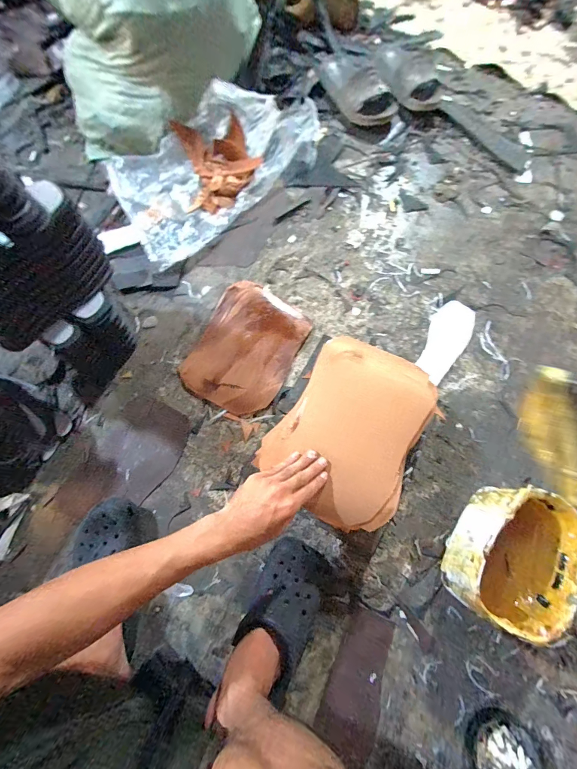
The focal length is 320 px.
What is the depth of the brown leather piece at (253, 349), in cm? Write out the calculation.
Endpoints: (279, 298), (213, 406)
True size ≈ 26.6 cm
Size in pixels = √((279 − 213)² + (406 − 298)²) = 127 px
Distance = focal length × true size / size in pixels = 320 × 26.6 / 127 = 67.0 cm
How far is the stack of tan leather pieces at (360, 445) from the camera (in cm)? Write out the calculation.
Endpoints: (406, 360), (308, 510)
True size ≈ 28.0 cm
Size in pixels = √((406 − 308)² + (510 − 360)²) = 179 px
Distance = focal length × true size / size in pixels = 320 × 28.0 / 179 = 50.1 cm
